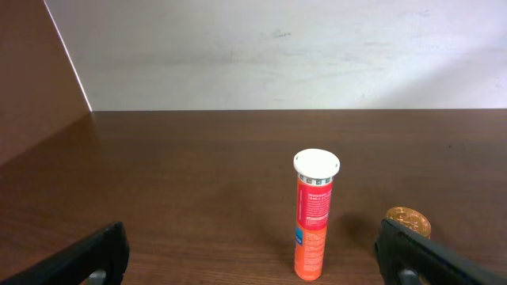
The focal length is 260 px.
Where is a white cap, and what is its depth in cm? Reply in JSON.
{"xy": [315, 162], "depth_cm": 18.8}
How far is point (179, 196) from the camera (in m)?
0.38
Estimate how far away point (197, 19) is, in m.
0.55
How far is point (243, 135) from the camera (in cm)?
52.7
